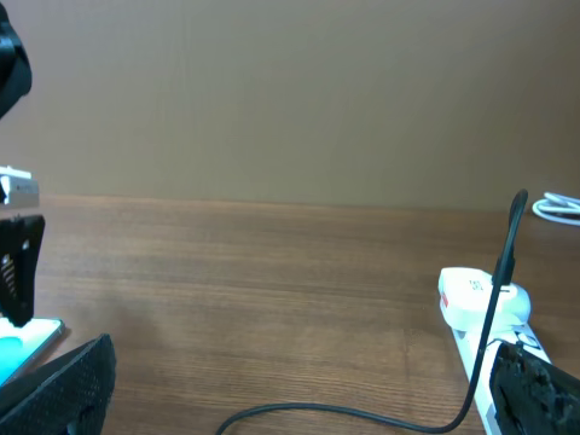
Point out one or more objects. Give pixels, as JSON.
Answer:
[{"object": "socket", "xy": [480, 317]}]

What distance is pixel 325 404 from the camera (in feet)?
0.977

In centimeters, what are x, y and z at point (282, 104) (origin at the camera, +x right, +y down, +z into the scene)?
(-1.1, -16.5, 57.5)

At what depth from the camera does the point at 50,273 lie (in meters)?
0.464

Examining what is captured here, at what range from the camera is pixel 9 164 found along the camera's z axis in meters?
0.672

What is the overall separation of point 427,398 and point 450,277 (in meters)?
0.119

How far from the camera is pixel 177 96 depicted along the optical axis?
0.587 metres

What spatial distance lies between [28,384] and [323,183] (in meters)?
0.567

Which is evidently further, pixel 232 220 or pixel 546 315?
pixel 232 220

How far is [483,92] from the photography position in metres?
0.535

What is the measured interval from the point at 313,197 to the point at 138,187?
0.293m

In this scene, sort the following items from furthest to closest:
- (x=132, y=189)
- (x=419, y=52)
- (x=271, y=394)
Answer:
(x=132, y=189)
(x=419, y=52)
(x=271, y=394)

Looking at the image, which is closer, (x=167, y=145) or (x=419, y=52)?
(x=419, y=52)

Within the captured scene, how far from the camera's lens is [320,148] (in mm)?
597

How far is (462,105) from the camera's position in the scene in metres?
0.545

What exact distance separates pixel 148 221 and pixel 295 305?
293mm

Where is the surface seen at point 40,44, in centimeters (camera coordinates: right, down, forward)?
(-36.2, -25.2, 57.7)

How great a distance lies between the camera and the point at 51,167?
66.5 cm
